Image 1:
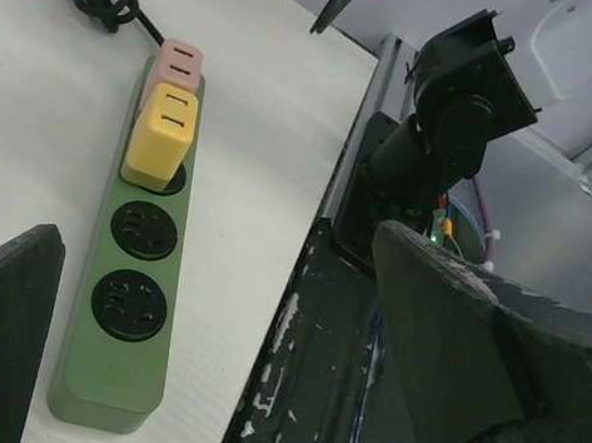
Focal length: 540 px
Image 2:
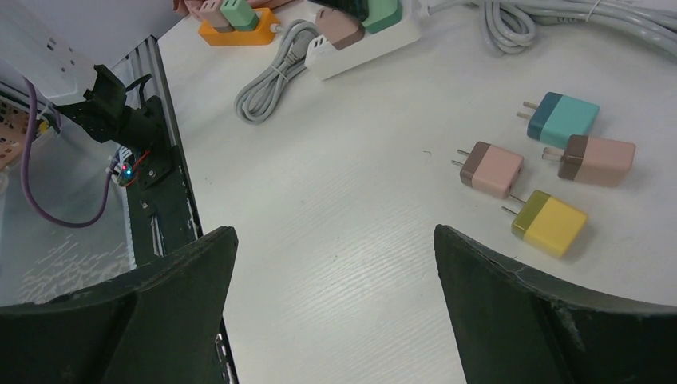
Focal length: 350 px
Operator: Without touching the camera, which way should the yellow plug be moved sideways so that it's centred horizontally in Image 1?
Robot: Right
